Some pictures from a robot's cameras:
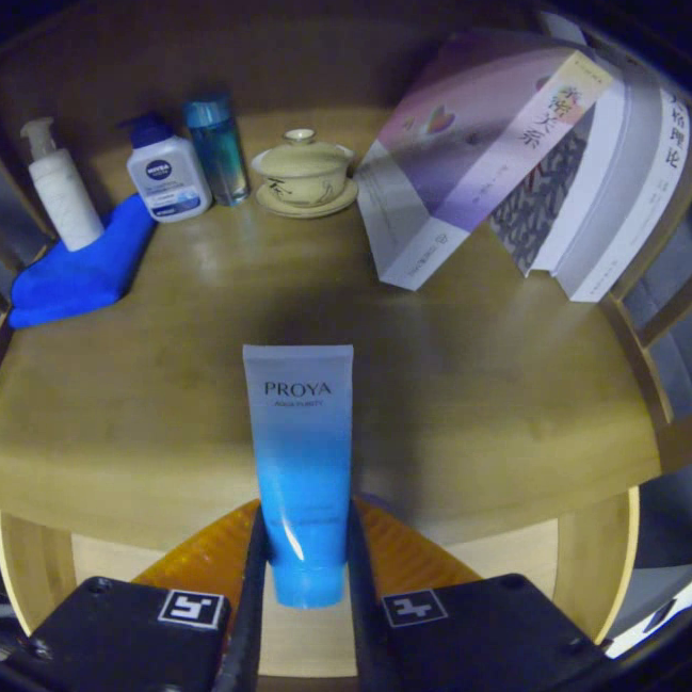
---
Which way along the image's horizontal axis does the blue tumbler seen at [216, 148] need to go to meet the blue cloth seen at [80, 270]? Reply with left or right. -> Left.
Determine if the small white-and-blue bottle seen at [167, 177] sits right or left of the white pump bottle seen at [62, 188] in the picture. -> Right.
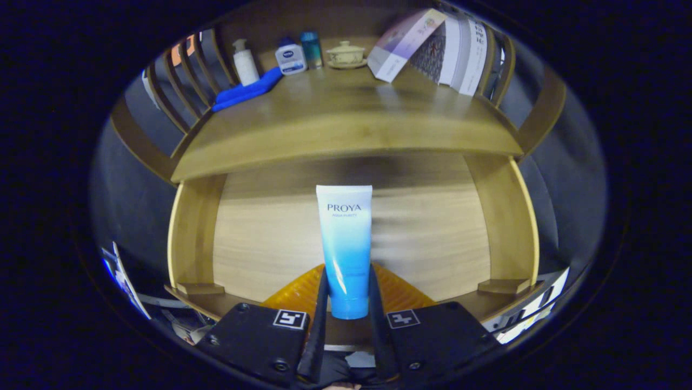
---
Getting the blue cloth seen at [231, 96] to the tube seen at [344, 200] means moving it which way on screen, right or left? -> Right.
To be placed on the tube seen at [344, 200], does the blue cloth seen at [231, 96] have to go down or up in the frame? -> Down.
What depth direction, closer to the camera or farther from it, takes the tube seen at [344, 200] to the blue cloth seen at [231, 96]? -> Farther.
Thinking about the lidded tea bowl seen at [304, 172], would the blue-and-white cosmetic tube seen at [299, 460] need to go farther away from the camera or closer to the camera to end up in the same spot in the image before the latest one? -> Farther.
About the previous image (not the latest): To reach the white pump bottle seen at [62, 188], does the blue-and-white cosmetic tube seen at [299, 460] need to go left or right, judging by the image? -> Left.
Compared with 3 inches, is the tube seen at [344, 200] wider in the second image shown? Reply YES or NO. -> NO.
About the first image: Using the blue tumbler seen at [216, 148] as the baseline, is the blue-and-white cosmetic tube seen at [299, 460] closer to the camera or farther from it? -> Closer.
